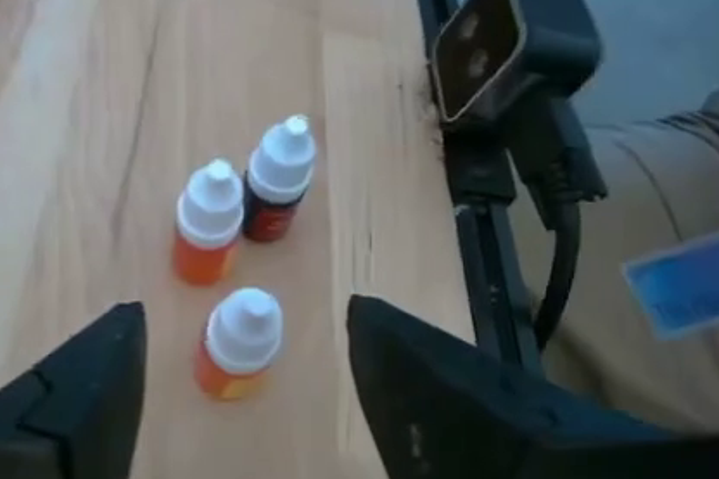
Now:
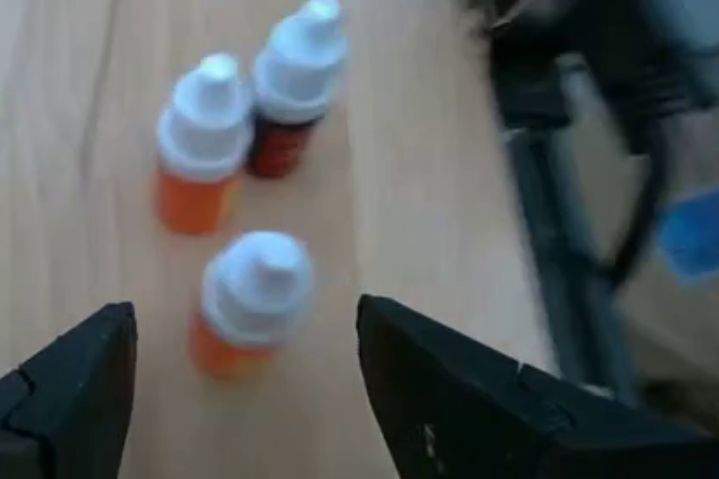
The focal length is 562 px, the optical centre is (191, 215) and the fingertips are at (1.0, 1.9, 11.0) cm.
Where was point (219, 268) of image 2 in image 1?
[219, 312]
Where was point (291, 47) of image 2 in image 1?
[276, 151]
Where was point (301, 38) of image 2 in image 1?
[283, 144]
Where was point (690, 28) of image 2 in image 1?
[587, 136]
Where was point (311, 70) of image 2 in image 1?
[292, 167]
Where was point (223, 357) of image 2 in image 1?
[220, 381]
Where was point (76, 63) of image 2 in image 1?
[112, 147]
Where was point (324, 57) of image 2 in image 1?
[302, 157]
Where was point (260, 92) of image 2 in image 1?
[253, 182]
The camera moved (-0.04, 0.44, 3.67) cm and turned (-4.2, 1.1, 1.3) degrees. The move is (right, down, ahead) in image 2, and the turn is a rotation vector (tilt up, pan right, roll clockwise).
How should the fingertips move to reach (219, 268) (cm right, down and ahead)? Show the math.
In image 1: (219, 312)
Lens distortion: small
Corrected for the turn = (219, 312) rotated by (4.2, -1.1, -1.3) degrees = (210, 269)
Shift in x = 210 - 219 = -9 px, too small to triangulate
Depth ≈ 8.9 cm
Right of the camera = (x - centre x) * depth / focal length = (219 - 191) * 8.9 / 562 = 0.4 cm
Down from the camera = (y - centre y) * depth / focal length = (268 - 215) * 8.9 / 562 = 0.8 cm
Offset = (right, down, depth) - fingertips = (0.4, 0.8, 8.9) - (1.0, 1.9, 11.0) = (-0.6, -1.1, -2.1) cm
Between the fingers? maybe
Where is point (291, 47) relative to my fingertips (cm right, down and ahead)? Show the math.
In image 1: (276, 151)
Lens distortion: small
Corrected for the turn = (276, 151) rotated by (4.2, -1.1, -1.3) degrees = (264, 107)
Shift in y = 107 - 47 = 60 px
Pixels from centre = 107 - 215 = -108 px
Depth = (focal length * move down - pixels from centre * move ahead) / shift = (562 * 0.44 - (-108) * 3.67) / 60 = (247.28 - (-396.36)) / 60 = 643.64 / 60 = 10.7 cm
Right of the camera = (x - centre x) * depth / focal length = (291 - 191) * 10.7 / 562 = 1.9 cm
Down from the camera = (y - centre y) * depth / focal length = (47 - 215) * 10.7 / 562 = -3.2 cm
Offset = (right, down, depth) - fingertips = (1.9, -3.2, 10.7) - (1.0, 1.9, 11.0) = (0.9, -5.1, -0.3) cm
Between the fingers? no
